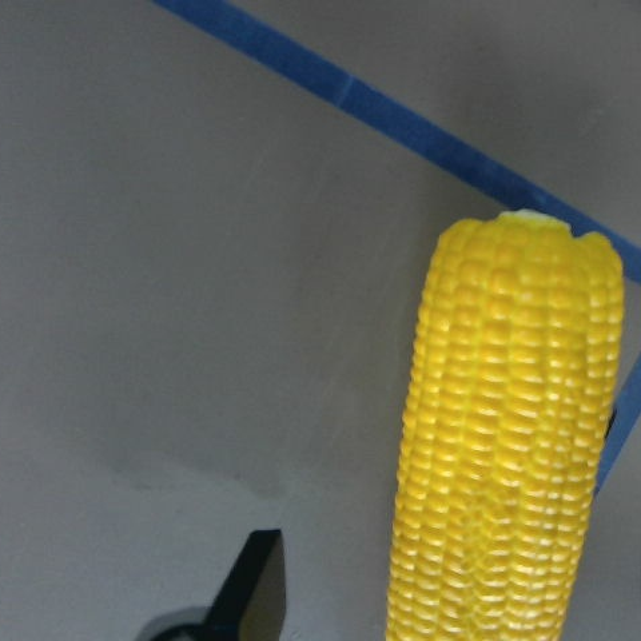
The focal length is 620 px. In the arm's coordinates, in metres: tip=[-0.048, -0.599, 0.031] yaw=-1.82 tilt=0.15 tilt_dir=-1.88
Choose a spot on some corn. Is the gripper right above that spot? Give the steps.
Corn: pixel (512, 374)
Spot straight below the gripper: (458, 544)
Gap right in the picture ≈ 0.009 m
Gap up in the picture ≈ 0.048 m
Picture right, in the arm's axes = (cos(yaw), sin(yaw)) = (cos(-1.82), sin(-1.82)) = (-0.247, -0.969)
Picture up, in the arm's axes = (-sin(yaw), cos(yaw)) = (0.969, -0.247)
Move = gap right × picture right + gap up × picture up = 0.009 × (-0.247, -0.969) + 0.048 × (0.969, -0.247) = (0.044, -0.021) m
Goal = tip + move = (-0.048, -0.599) + (0.044, -0.021) = (-0.004, -0.620) m
Length of the move = √(0.044² + (-0.021)²) = 0.049 m
Lined up (within 0.02 m)? 0.049 ≥ 0.02, so no
